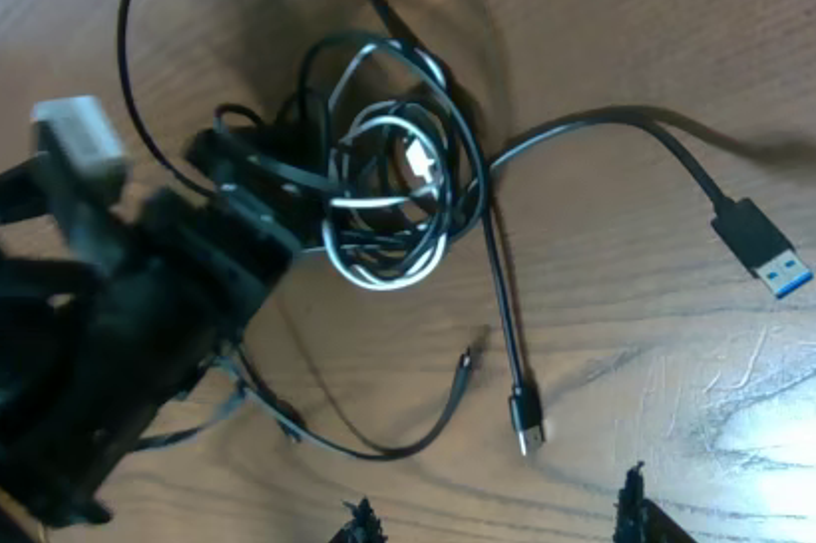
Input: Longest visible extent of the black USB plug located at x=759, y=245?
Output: approx. 4.3 cm
